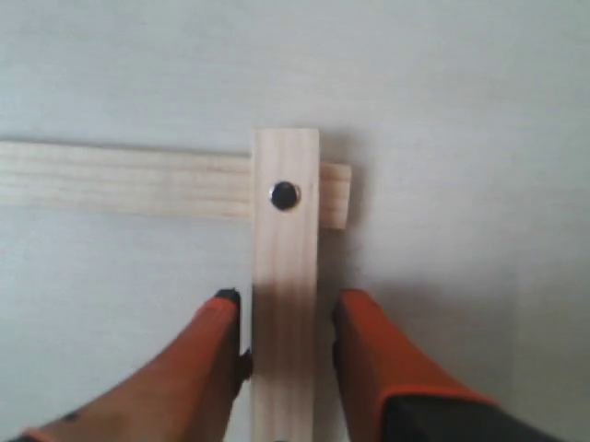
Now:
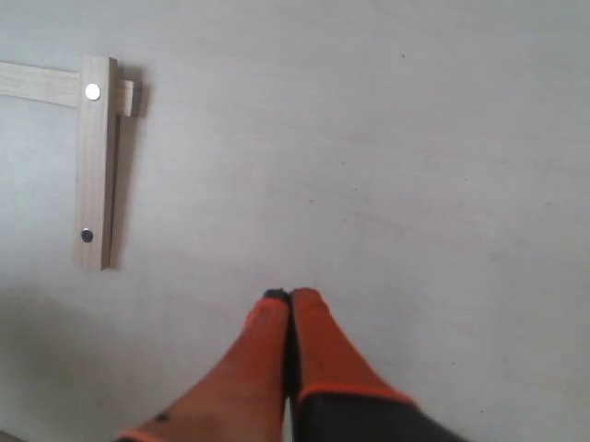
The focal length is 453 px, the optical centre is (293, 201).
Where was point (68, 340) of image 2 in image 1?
out of view
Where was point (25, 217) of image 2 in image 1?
hidden
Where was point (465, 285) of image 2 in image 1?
out of view
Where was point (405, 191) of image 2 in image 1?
out of view
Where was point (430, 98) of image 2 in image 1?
out of view
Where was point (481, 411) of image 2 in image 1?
out of view
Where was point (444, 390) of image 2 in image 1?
out of view
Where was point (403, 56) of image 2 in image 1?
out of view
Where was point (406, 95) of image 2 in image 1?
out of view
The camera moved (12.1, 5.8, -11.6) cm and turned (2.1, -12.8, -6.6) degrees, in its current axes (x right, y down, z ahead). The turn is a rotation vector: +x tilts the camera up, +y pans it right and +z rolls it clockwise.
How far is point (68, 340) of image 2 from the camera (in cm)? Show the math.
Same point in image 1: out of view, so can't triangulate
Depth ≈ 26.1 cm
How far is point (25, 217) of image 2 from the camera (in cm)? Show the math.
Same point in image 1: hidden, so can't triangulate
Depth ≈ 26.5 cm
